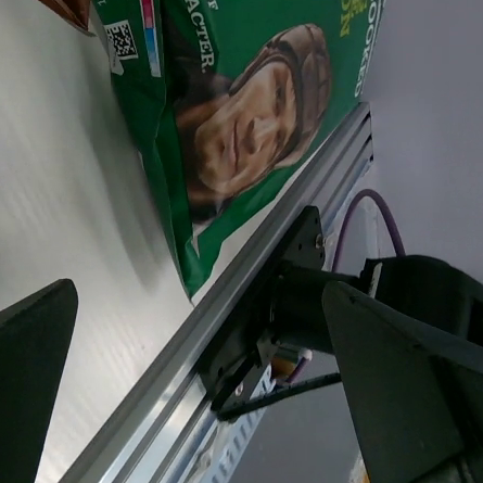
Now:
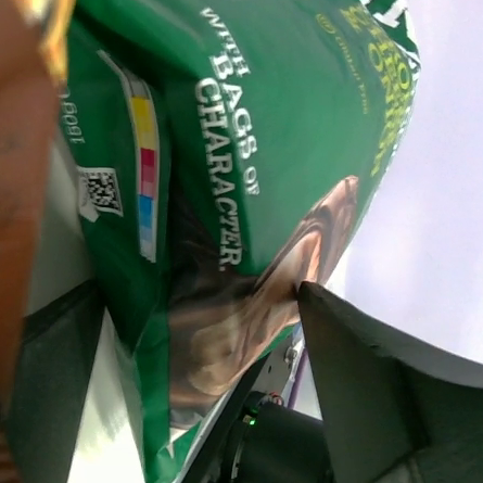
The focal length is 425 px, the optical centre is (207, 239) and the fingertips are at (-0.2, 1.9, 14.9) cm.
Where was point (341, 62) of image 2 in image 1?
out of view
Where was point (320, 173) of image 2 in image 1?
[275, 9]
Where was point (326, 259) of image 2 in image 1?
[303, 102]
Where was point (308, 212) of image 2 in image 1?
[269, 40]
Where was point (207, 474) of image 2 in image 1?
[248, 313]
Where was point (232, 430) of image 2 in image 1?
[267, 283]
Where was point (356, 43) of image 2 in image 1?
out of view
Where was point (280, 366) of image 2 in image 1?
[311, 248]
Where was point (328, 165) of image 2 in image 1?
[282, 5]
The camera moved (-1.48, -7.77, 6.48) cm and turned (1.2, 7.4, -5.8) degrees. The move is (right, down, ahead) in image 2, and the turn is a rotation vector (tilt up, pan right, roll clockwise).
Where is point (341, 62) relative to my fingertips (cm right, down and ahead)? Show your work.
In image 1: out of view, so can't triangulate
Depth ≈ 14.1 cm
Right of the camera = (x - centre x) × depth / focal length = (341 - 207) × 14.1 / 425 = 4.4 cm
Down from the camera = (y - centre y) × depth / focal length = (62 - 239) × 14.1 / 425 = -5.9 cm
From the fingertips = (right, down, depth) - fingertips = (4.4, -5.9, 14.1) - (-0.2, 1.9, 14.9) = (4.6, -7.8, -0.8) cm
Is that point where the fingertips would close? no
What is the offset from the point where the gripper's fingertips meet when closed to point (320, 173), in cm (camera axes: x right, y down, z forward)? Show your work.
In image 1: (275, 9)
Lens distortion: small
With the camera's turn undone = (275, 9) rotated by (-1.2, -7.4, 5.8) degrees = (241, 29)
Parallax in y = 29 - 173 = -144 px
Pixels from centre = 29 - 239 = -210 px
Depth = (focal length × move down - pixels from centre × move ahead) / parallax = (425 × (-7.77) - (-210) × 6.48) / (-144) = (-3302.25 - (-1360.8)) / (-144) = -1941.45 / (-144) = 13.5 cm
Right of the camera = (x - centre x) × depth / focal length = (320 - 207) × 13.5 / 425 = 3.6 cm
Down from the camera = (y - centre y) × depth / focal length = (173 - 239) × 13.5 / 425 = -2.1 cm
From the fingertips = (right, down, depth) - fingertips = (3.6, -2.1, 13.5) - (-0.2, 1.9, 14.9) = (3.8, -4.0, -1.4) cm
Is that point where the fingertips would close? no
